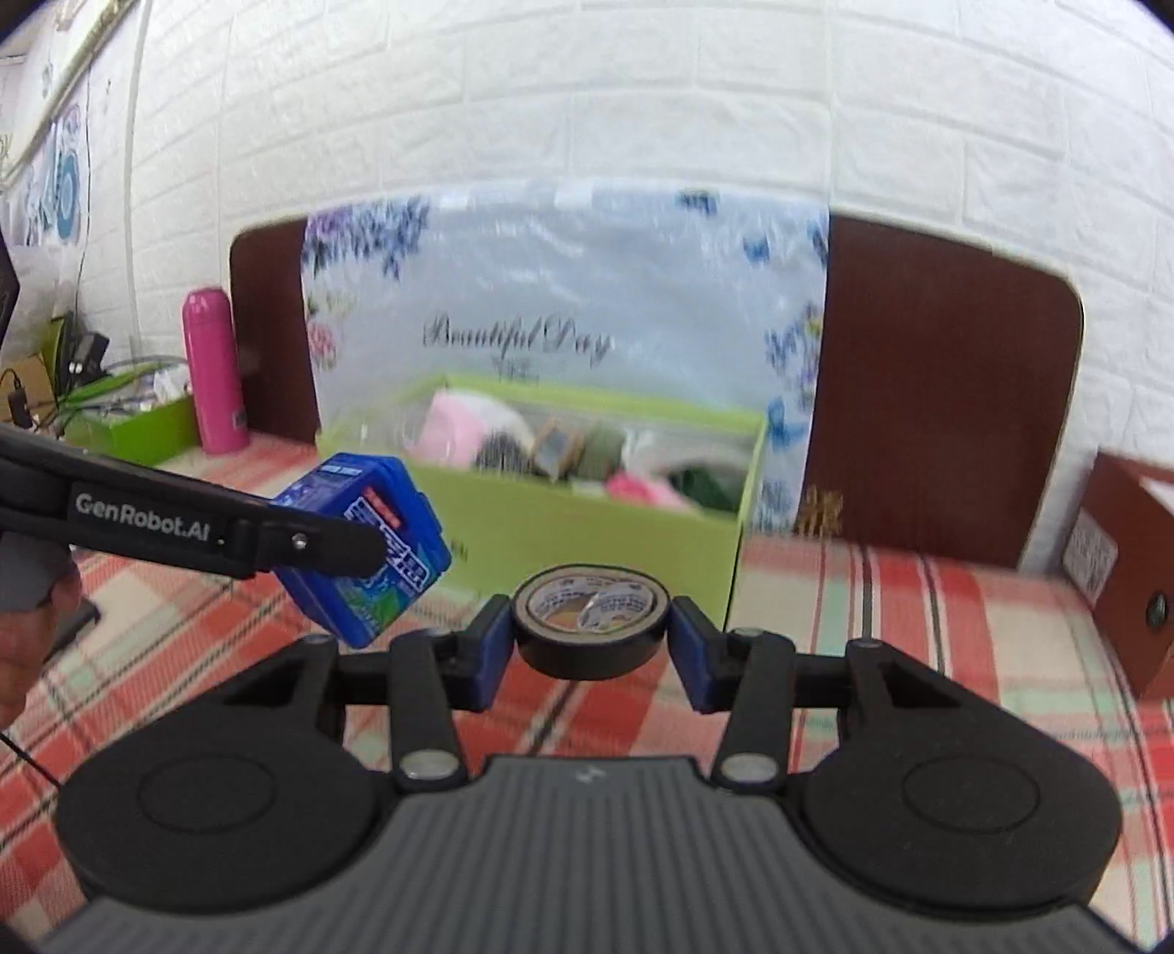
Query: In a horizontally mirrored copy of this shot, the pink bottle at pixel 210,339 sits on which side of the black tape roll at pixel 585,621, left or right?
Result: right
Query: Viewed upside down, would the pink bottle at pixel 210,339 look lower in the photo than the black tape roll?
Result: yes
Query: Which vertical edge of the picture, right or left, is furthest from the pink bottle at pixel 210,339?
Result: right
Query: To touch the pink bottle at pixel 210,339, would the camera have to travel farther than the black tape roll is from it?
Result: yes
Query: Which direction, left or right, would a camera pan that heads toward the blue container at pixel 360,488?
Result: left
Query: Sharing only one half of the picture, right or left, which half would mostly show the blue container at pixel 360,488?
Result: left
